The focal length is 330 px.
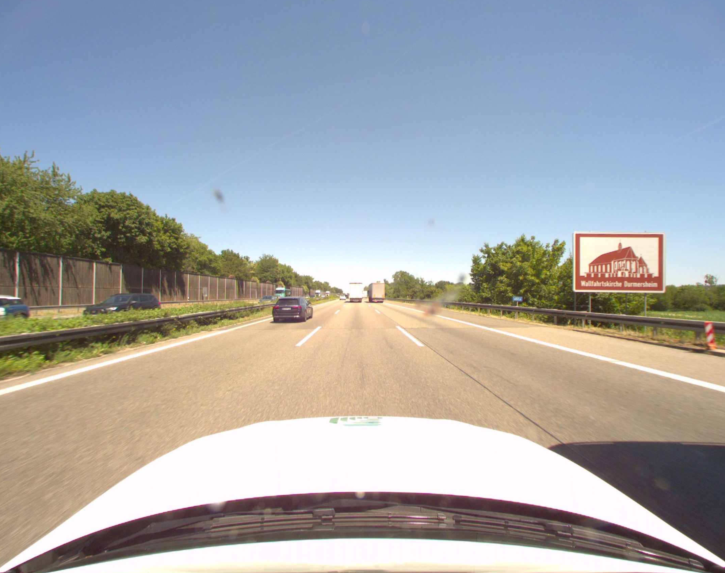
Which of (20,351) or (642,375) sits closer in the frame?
(642,375)

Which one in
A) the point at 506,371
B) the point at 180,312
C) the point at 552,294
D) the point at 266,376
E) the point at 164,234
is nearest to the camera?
the point at 266,376

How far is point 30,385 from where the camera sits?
18.4 ft

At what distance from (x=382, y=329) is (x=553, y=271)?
58.3ft

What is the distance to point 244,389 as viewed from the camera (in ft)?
17.2

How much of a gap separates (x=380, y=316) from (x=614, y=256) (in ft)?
41.6

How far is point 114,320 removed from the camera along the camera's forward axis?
955cm

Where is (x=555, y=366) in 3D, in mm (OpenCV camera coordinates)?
(3975, 1650, 6918)

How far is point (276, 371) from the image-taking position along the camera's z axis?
6530 millimetres

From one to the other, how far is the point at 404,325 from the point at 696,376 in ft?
34.0

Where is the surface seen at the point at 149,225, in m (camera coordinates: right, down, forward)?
(-26.91, -7.62, 40.54)

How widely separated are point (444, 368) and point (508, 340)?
485 centimetres

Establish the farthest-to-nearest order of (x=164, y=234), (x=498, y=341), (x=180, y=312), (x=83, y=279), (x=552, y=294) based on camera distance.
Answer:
(x=164, y=234), (x=83, y=279), (x=552, y=294), (x=180, y=312), (x=498, y=341)

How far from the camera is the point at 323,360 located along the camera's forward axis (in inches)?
300

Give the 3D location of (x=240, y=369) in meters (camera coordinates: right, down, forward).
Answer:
(-2.53, 1.70, 6.67)

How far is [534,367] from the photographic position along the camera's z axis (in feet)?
22.5

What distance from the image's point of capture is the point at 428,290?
215ft

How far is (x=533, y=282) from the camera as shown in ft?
87.0

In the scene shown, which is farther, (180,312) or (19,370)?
(180,312)

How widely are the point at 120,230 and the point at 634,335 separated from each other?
53.0 m

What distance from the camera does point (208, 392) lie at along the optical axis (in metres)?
5.14

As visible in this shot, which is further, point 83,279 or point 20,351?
point 83,279

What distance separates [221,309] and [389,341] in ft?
37.0
